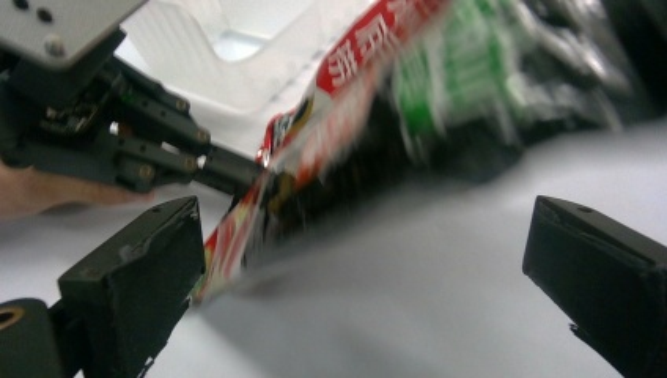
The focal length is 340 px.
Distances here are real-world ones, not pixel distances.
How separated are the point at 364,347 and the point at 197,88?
0.240 metres

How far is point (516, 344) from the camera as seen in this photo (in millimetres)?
163

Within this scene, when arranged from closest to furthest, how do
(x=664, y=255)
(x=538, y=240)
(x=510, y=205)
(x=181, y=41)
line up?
1. (x=664, y=255)
2. (x=538, y=240)
3. (x=510, y=205)
4. (x=181, y=41)

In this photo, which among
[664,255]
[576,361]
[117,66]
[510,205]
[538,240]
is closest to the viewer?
[664,255]

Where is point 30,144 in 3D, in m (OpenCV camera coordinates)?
(-0.131, -0.019, 0.147)

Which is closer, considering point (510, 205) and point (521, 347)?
point (521, 347)

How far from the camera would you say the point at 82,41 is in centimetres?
13.1

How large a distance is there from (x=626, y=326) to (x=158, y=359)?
19.2 cm

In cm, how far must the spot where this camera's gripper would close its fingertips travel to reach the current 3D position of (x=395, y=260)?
9.4

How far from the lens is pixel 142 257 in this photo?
0.065 m

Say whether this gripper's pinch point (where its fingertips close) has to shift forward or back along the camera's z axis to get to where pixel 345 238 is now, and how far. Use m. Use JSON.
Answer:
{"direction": "forward", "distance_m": 0.095}

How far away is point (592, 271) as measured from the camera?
0.069m

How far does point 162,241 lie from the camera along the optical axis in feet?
0.237

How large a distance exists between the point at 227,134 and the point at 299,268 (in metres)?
0.133

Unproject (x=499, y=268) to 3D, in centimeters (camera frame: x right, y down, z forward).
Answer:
(9.1, 4.4, 18.6)

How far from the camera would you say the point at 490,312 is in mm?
173

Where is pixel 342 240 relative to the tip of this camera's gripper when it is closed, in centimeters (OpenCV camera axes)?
(-0.3, 2.5, 9.4)

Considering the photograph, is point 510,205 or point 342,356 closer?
point 342,356

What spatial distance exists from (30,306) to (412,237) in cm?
17.7

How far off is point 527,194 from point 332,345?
14.9 centimetres

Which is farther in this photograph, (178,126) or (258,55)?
(258,55)

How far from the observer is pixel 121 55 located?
1.189 feet

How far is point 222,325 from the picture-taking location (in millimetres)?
182

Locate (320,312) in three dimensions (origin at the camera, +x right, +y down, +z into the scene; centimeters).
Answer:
(-0.7, 6.6, 18.2)

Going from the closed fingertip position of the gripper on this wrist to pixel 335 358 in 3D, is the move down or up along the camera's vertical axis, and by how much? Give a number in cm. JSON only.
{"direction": "down", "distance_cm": 7.7}

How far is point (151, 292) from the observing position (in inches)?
2.68

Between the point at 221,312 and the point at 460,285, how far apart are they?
13.0cm
